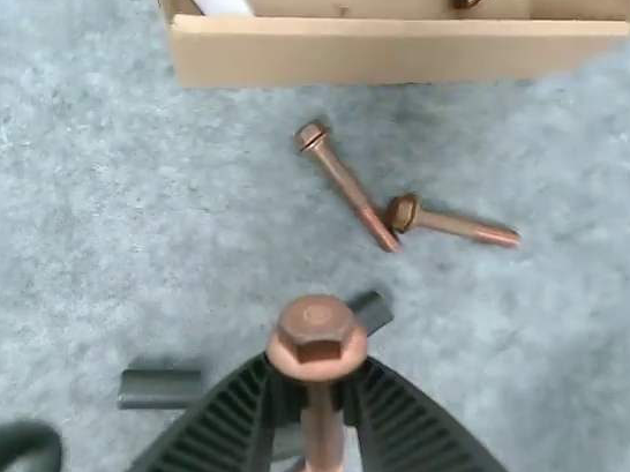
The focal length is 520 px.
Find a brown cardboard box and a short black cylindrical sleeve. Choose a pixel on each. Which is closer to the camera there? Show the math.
Brown cardboard box: at (382, 49), depth ≈ 20.5 cm
Short black cylindrical sleeve: at (159, 387), depth ≈ 23.2 cm
Comparison: 20.5 < 23.2
Closer to the camera: brown cardboard box
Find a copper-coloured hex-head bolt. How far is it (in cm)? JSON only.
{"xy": [316, 341], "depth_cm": 11.3}
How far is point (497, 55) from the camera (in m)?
0.230
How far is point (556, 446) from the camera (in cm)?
30.8
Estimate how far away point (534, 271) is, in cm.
29.4
